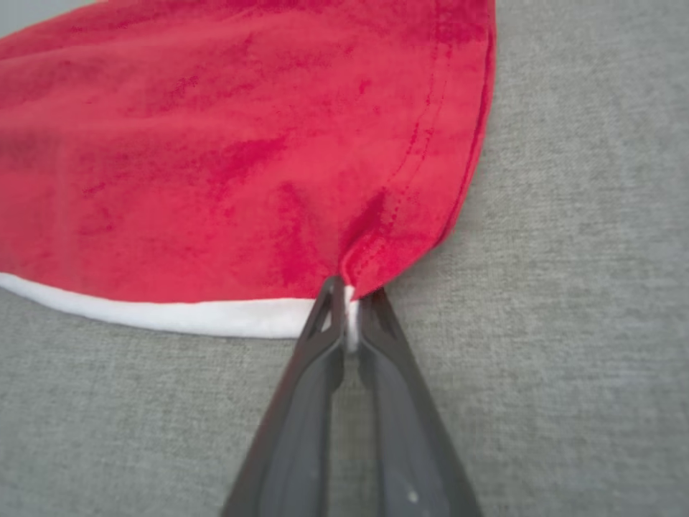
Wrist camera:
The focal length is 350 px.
Checking the spot at <115, 376> against the spot at <245, 85>, the one with less depth is the spot at <115, 376>.
Seen from the camera, the spot at <424, 192> lies at a depth of ten centimetres.
The estimated depth of the spot at <353, 158> from the camera is twelve centimetres.
The spot at <641, 408> has a depth from the camera of seven centimetres.
The depth at the spot at <65, 109> is fourteen centimetres.
The distance of the spot at <115, 376> from the spot at <65, 109> is about eleven centimetres.
From the spot at <245, 85> to the spot at <587, 34> it is thirteen centimetres.
A string stretched from the spot at <641, 408> to the spot at <424, 192> would measure seven centimetres.
